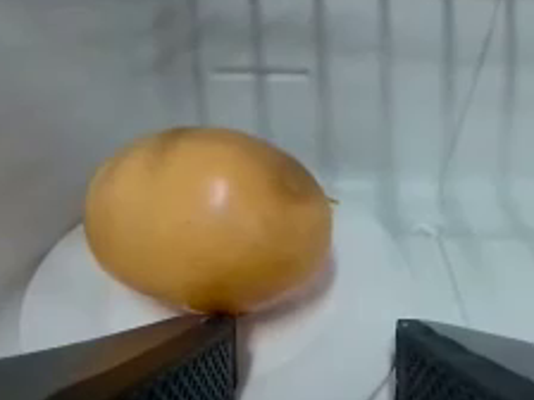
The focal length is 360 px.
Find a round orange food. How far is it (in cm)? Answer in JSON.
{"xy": [208, 222], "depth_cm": 7.9}
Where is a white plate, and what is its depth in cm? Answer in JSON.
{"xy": [82, 296], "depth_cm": 12.1}
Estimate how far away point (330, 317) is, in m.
0.131
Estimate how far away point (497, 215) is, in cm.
20.1
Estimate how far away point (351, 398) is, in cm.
10.0
